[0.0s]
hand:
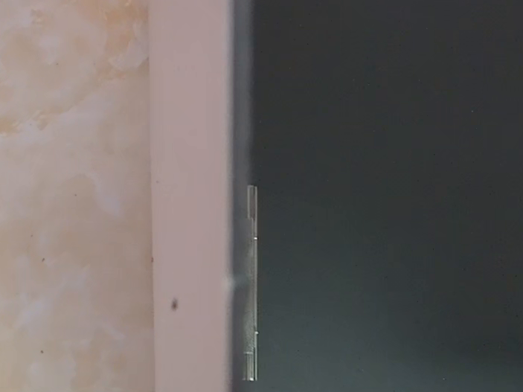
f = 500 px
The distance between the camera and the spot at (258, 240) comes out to 0.28 metres.
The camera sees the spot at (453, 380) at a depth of 0.30 metres.
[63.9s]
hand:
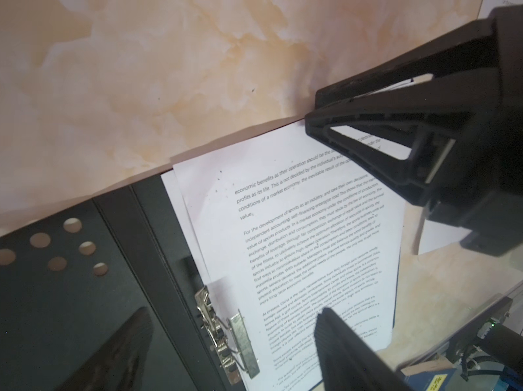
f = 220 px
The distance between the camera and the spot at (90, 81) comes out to 0.10 metres.
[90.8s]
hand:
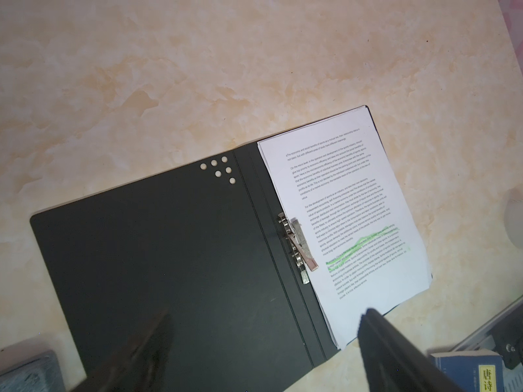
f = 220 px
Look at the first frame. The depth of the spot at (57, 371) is 0.26 metres.
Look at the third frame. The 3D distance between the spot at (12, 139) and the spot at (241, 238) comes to 0.28 metres.
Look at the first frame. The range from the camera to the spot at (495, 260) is 0.30 metres.
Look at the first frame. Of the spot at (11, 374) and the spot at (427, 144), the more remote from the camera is the spot at (427, 144).
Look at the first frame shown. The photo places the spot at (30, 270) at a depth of 0.25 metres.
